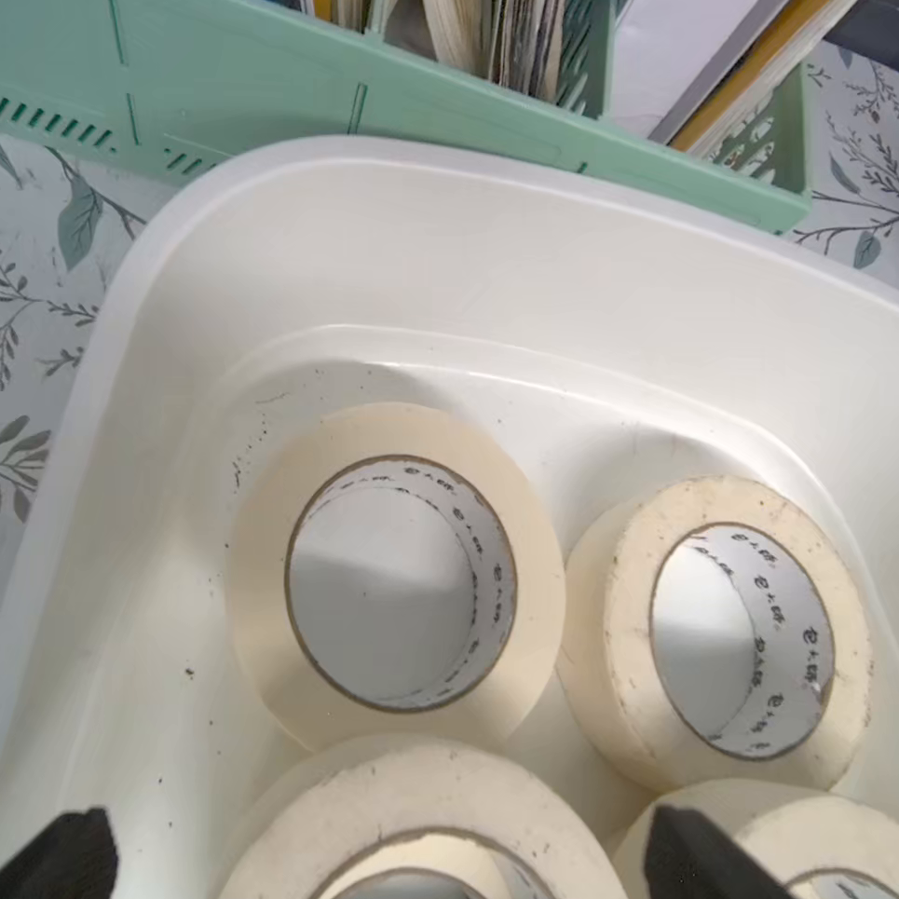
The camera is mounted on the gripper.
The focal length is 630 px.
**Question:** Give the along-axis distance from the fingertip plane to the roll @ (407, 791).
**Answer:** Roughly 4.8 centimeters

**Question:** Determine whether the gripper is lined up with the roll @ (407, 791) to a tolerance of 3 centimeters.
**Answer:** No

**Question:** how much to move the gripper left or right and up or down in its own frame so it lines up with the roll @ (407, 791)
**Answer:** Right by 0.9 centimeters, then down by 4.9 centimeters

